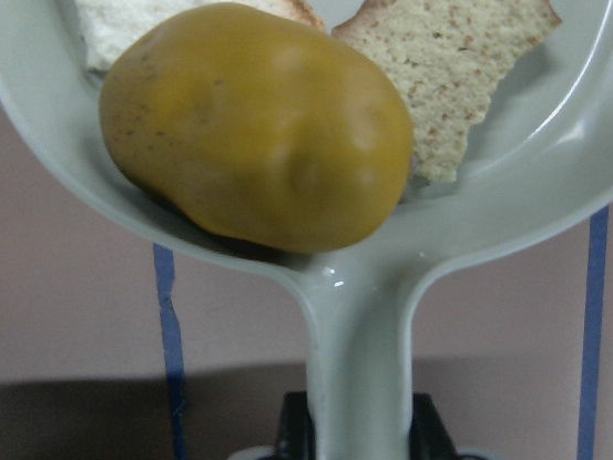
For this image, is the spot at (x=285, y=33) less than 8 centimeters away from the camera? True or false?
false

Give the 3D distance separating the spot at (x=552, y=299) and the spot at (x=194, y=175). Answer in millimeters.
229 millimeters

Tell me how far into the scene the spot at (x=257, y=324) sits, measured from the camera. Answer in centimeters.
28.9 centimeters

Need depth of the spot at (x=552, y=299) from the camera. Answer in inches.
11.4 inches

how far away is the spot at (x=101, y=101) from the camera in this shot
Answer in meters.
0.168 meters

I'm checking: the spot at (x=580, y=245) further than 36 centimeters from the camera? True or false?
false

